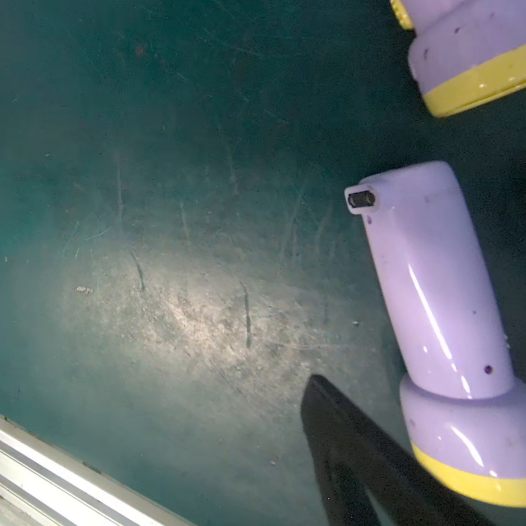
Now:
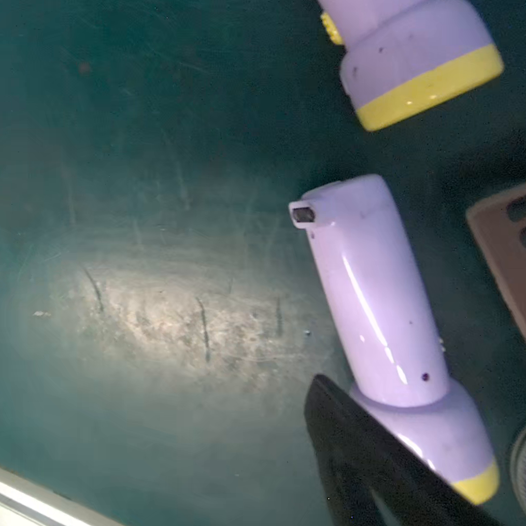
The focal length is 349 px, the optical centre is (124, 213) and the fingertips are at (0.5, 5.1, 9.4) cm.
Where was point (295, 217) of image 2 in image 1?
[350, 202]
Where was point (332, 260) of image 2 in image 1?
[389, 246]
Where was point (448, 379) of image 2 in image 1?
[512, 375]
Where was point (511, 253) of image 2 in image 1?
out of view
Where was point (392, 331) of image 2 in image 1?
[452, 321]
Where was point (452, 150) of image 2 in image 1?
out of view
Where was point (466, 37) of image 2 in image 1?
out of view
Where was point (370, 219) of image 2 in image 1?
[433, 204]
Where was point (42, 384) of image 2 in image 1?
[79, 358]
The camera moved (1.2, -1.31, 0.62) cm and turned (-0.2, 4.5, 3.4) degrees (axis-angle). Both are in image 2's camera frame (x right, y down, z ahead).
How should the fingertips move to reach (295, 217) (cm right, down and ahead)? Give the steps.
Match in image 1: (350, 202)
Lens distortion: small
Without the rotation = (350, 202) rotated by (0.2, -4.5, -3.4) degrees = (312, 189)
Disparity in y = 189 − 217 = -28 px
Pixels from centre = 189 − 213 = -24 px
Depth = (focal length × move down − pixels from centre × move ahead) / disparity = (349 × (-1.31) − (-24) × 0.62) / (-28) = (-457.19 − (-14.88)) / (-28) = -442.31 / (-28) = 15.8 cm
Right of the camera = (x − centre x) × depth / focal length = (295 − 124) × 15.8 / 349 = 7.7 cm
Down from the camera = (y − centre y) × depth / focal length = (217 − 213) × 15.8 / 349 = 0.2 cm
Offset = (right, down, depth) − fingertips = (7.7, 0.2, 15.8) − (0.5, 5.1, 9.4) = (7.2, -4.9, 6.4) cm
If I closed now, would that point be between the fingertips? no
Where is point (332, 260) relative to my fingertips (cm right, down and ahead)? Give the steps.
Match in image 1: (389, 246)
Lens distortion: small
Without the rotation = (389, 246) rotated by (0.2, -4.5, -3.4) degrees = (349, 229)
Disparity in y = 229 − 260 = -31 px
Pixels from centre = 229 − 213 = 16 px
Depth = (focal length × move down − pixels from centre × move ahead) / disparity = (349 × (-1.31) − 16 × 0.62) / (-31) = (-457.19 − 9.92) / (-31) = -467.11 / (-31) = 15.1 cm
Right of the camera = (x − centre x) × depth / focal length = (332 − 124) × 15.1 / 349 = 9.0 cm
Down from the camera = (y − centre y) × depth / focal length = (260 − 213) × 15.1 / 349 = 2.0 cm
Offset = (right, down, depth) − fingertips = (9.0, 2.0, 15.1) − (0.5, 5.1, 9.4) = (8.5, -3.1, 5.7) cm
If I closed now, would that point be between the fingertips? no
